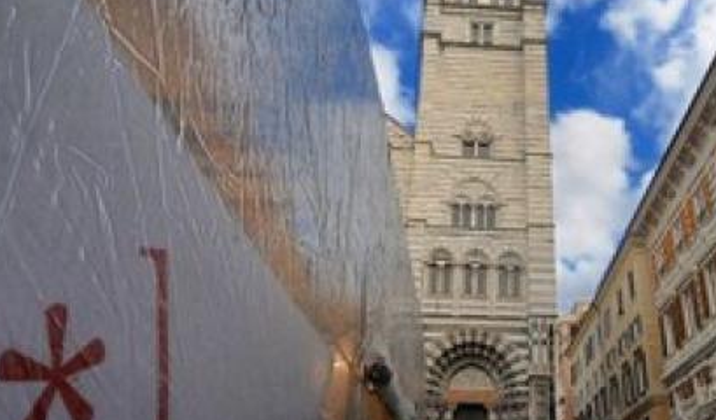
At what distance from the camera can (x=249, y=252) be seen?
224cm

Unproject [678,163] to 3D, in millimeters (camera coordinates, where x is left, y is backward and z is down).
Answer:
(-9746, -20514, -1418)

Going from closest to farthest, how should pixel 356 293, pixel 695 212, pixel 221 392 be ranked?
pixel 221 392
pixel 356 293
pixel 695 212

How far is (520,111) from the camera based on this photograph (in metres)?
31.0

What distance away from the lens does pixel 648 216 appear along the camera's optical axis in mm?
23982

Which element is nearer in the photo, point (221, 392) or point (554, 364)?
point (221, 392)

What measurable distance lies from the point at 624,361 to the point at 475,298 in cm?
659

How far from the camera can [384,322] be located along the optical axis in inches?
225

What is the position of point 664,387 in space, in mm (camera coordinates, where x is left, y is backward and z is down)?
(-10422, -22670, 6034)

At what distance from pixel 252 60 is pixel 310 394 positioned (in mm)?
1473

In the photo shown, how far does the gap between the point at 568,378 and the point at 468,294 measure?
24806 mm

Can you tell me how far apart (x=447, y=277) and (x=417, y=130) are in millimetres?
6678

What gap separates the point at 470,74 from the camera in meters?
31.9

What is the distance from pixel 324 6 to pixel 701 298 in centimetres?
1893

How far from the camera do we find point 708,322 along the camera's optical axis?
60.9 ft

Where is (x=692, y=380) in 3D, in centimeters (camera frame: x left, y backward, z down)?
(-1001, -1988, 510)

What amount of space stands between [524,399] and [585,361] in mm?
12178

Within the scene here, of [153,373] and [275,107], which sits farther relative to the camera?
[275,107]

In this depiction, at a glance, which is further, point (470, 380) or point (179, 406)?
point (470, 380)

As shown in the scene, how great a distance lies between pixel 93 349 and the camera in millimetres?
1356

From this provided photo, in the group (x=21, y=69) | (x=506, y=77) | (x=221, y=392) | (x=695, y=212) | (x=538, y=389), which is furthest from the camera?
(x=506, y=77)

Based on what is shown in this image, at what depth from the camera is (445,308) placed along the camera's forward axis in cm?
2742

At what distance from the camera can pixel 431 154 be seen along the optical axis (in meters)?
29.9
